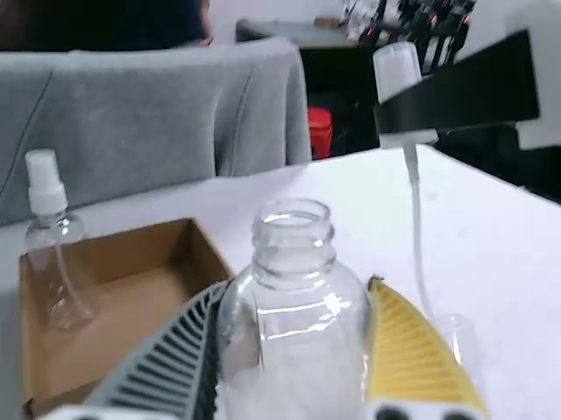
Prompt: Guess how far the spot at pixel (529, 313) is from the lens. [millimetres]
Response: 361 millimeters

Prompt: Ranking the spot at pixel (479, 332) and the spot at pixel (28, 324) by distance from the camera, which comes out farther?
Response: the spot at pixel (479, 332)

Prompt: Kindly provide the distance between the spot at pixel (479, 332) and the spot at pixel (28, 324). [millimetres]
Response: 351 millimeters

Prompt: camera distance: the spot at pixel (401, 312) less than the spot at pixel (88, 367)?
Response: yep

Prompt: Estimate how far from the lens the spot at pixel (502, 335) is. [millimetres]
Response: 338 millimeters

